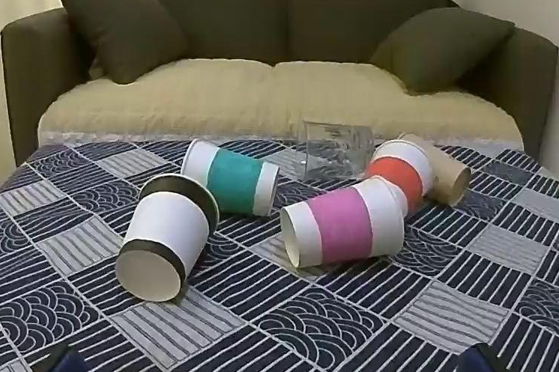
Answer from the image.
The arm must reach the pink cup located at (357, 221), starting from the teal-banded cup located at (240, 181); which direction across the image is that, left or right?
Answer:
right
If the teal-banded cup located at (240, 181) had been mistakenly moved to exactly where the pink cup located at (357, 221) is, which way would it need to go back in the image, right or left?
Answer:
left
